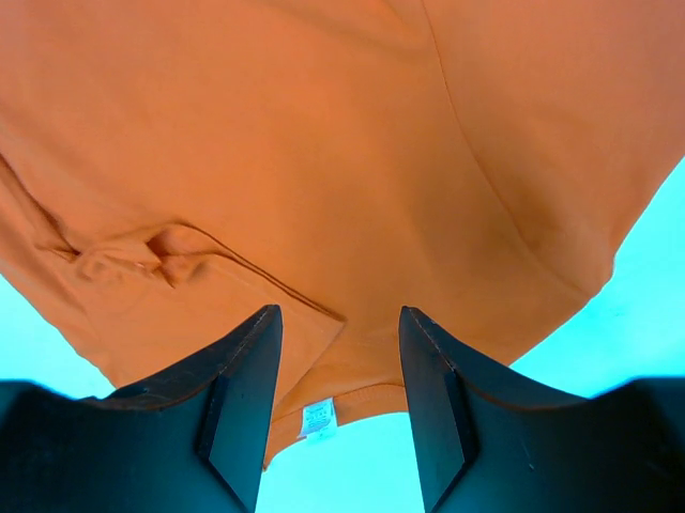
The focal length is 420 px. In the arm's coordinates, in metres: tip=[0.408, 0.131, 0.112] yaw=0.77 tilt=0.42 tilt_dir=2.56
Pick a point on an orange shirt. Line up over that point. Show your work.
Orange shirt: pixel (344, 162)
Spot straight below the gripper: (359, 211)
Gap right in the image: about -0.009 m
Gap up in the image: about 0.028 m
Image right, in the arm's axes = (cos(yaw), sin(yaw)) = (cos(0.77), sin(0.77)) = (0.718, 0.696)
Image up, in the arm's axes = (-sin(yaw), cos(yaw)) = (-0.696, 0.718)
Move = gap right * image right + gap up * image up = -0.009 * (0.718, 0.696) + 0.028 * (-0.696, 0.718) = (-0.026, 0.014) m
Target = tip + move = (0.408, 0.131) + (-0.026, 0.014) = (0.382, 0.145) m
Length of the move = sqrt((-0.026)^2 + 0.014^2) = 0.030 m
Already lined up (within 0.02 m)? 0.030 >= 0.02, so no
